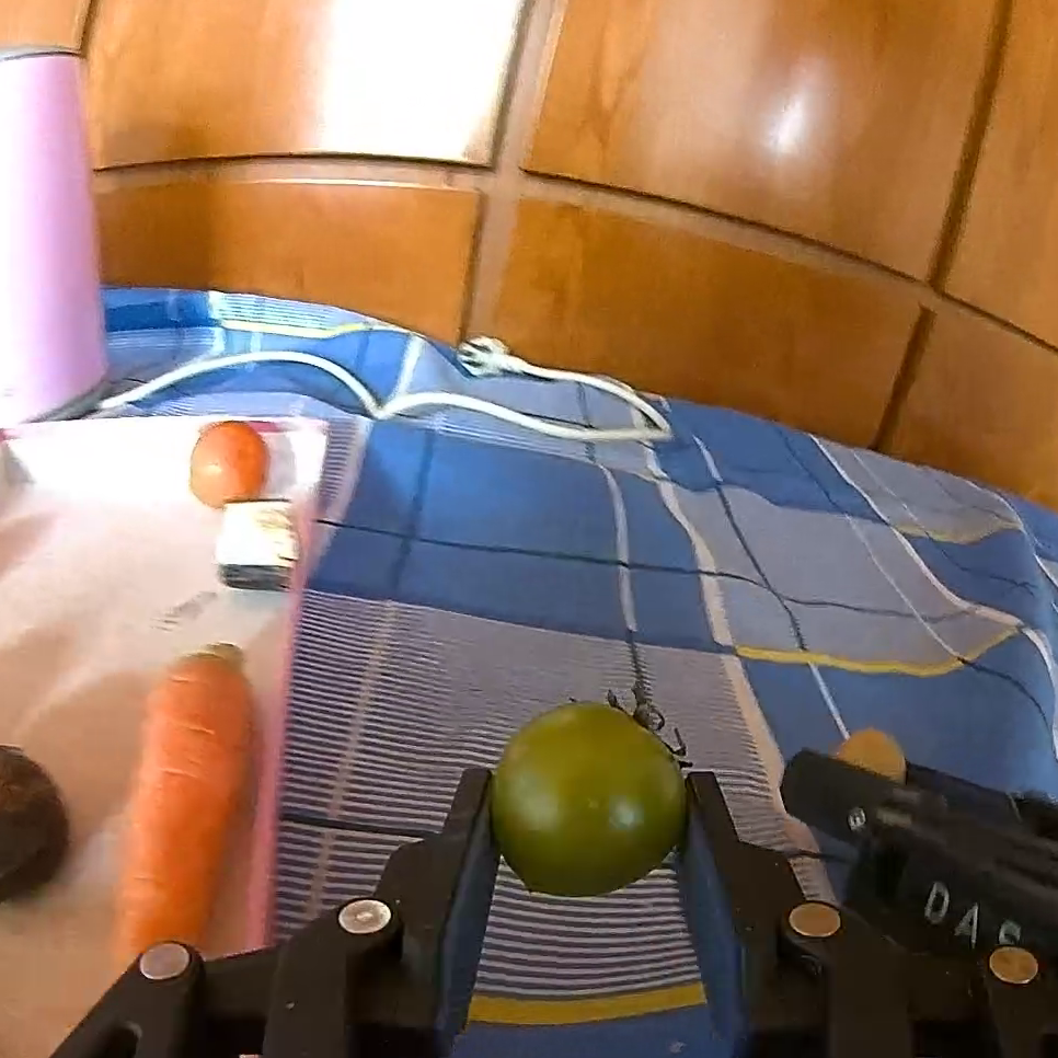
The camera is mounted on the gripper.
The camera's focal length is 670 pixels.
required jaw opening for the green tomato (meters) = 0.033
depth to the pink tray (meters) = 0.208
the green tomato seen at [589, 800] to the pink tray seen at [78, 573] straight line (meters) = 0.230
